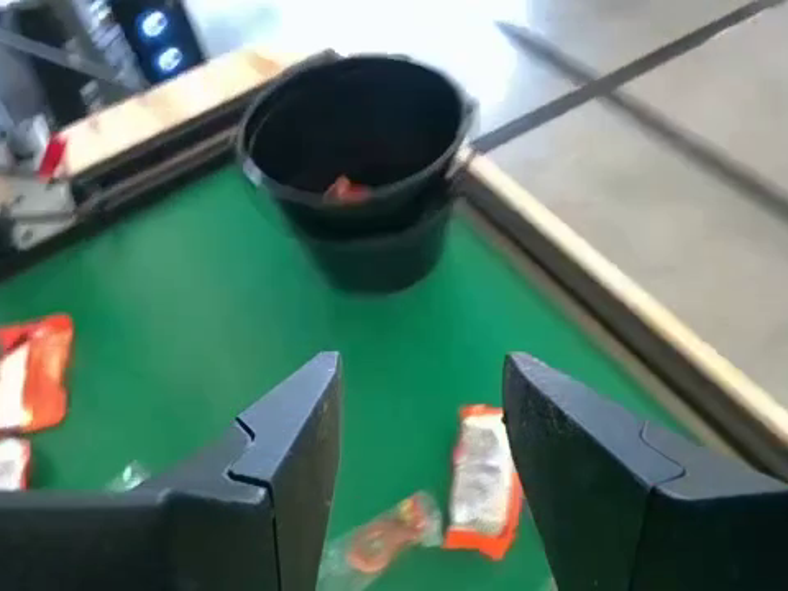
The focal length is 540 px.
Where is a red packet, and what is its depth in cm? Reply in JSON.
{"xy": [28, 391], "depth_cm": 37.1}
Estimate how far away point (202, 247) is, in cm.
45.0
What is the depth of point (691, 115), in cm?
164.4
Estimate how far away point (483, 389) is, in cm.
34.3
